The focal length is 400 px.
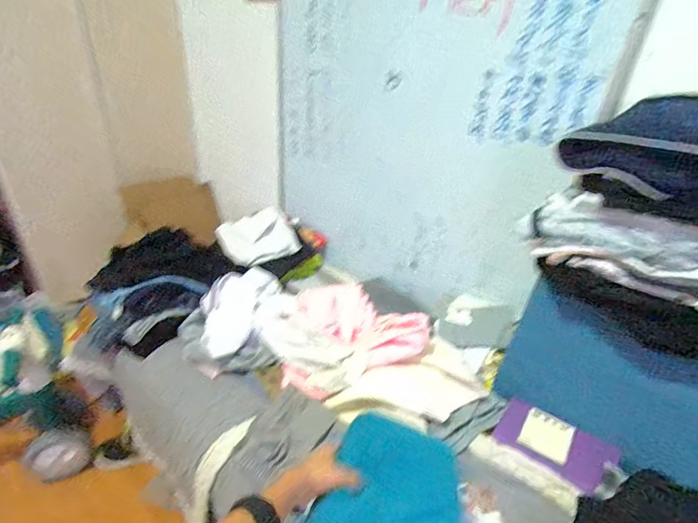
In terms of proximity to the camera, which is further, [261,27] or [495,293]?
[261,27]

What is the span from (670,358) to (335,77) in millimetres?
1010

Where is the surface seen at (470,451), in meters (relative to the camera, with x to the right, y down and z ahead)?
(0.211, 0.338, 0.702)

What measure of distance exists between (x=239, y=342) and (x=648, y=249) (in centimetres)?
74.1

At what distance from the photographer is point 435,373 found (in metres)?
0.810

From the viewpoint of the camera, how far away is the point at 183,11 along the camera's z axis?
1.496 m

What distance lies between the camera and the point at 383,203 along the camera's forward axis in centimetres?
122.9

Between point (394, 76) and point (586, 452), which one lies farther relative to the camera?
point (394, 76)

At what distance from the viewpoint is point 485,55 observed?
89.4cm

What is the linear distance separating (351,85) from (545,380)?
2.929ft

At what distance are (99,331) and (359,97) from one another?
91.2cm

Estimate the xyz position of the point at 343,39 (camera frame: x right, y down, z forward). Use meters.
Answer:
(-0.021, -0.576, 1.112)

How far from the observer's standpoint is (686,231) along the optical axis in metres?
0.599

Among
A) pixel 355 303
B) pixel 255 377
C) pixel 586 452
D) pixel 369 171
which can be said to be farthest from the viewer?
pixel 369 171

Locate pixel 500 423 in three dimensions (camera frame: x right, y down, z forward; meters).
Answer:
(0.279, 0.304, 0.746)

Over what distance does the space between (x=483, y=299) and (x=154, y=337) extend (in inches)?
32.27

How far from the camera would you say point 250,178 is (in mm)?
2012

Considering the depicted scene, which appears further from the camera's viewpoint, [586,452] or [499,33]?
[499,33]

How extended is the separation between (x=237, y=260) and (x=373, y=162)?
49.3cm

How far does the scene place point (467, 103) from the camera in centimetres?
95.1

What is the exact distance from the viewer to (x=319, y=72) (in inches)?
46.82

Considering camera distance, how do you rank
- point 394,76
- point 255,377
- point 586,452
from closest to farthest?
point 586,452 < point 255,377 < point 394,76

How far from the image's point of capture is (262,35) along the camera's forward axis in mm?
1712
